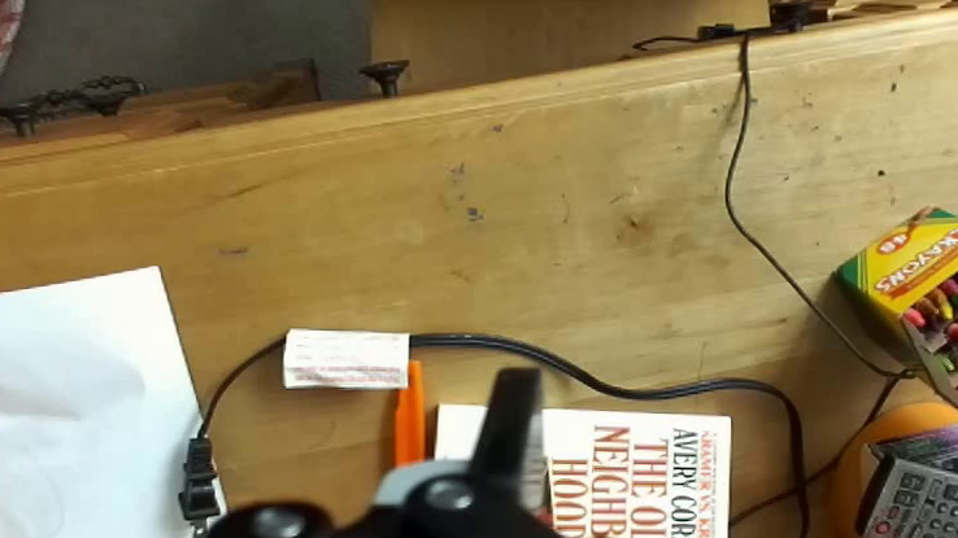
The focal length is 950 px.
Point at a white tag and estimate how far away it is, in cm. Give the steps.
Position in the image: (330, 359)
Endpoints: (283, 358), (406, 360)
Span in pixels = sqrt((406 - 283)^2 + (360 - 358)^2) = 123 px
True span: about 6.7 cm
Distance from the camera = focal length * true span / span in pixels = 950 * 6.7 / 123 = 51.7 cm
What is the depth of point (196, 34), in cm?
115.3
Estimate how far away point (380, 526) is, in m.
0.116
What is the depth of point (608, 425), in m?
0.573
